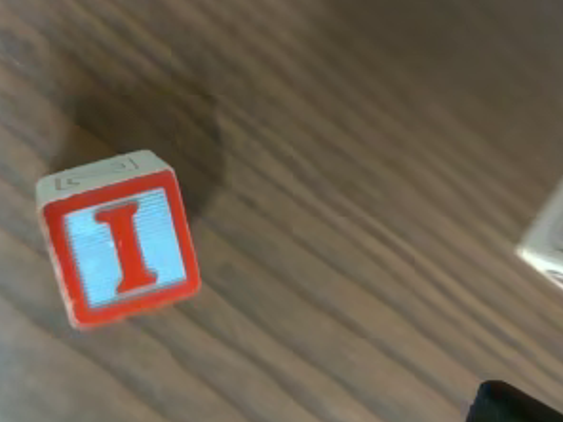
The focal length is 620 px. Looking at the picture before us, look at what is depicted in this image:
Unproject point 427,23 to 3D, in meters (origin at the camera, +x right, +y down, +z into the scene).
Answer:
(0.040, -0.053, 0.181)

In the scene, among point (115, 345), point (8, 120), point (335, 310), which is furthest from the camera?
point (335, 310)

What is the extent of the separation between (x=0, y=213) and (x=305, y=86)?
3.45 inches

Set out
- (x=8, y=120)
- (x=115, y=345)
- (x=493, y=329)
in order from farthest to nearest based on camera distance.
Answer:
(x=493, y=329)
(x=115, y=345)
(x=8, y=120)

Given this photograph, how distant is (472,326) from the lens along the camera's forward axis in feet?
0.694

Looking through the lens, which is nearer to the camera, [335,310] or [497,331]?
[335,310]

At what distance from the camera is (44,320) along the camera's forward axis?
6.20 inches

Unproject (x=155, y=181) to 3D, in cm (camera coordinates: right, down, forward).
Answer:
(-2.7, -0.6, 13.0)

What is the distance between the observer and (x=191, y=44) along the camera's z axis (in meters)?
0.156

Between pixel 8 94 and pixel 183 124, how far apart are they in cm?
4.5

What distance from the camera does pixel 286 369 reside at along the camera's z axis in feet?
0.619

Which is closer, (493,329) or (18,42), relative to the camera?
(18,42)

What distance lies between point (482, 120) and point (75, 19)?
12.2cm

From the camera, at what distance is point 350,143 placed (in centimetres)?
18.0

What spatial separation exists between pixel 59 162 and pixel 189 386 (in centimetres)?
7.5

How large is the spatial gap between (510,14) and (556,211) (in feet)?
0.204

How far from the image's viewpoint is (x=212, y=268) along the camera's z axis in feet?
0.566

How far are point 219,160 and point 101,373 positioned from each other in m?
0.067

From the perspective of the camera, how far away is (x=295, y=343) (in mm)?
188

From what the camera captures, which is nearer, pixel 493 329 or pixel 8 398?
pixel 8 398

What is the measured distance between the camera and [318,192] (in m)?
0.180

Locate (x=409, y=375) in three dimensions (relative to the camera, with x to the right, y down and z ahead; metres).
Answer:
(0.039, 0.052, 0.207)

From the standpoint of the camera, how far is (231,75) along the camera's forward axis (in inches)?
6.39
